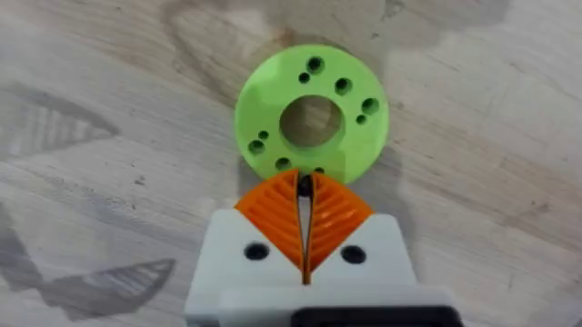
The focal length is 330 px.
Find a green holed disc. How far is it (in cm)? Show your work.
Position in the image: (312, 69)
Endpoints: (235, 107), (388, 117)
Size in pixels = √((388 − 235)² + (117 − 107)²) = 153 px
Physical size ≈ 9.0 cm
Distance from the camera = focal length × physical size / size in pixels = 330 × 9.0 / 153 = 19.4 cm
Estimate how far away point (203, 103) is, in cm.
20.3
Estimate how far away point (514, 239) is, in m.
0.247
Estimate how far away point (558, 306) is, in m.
0.274
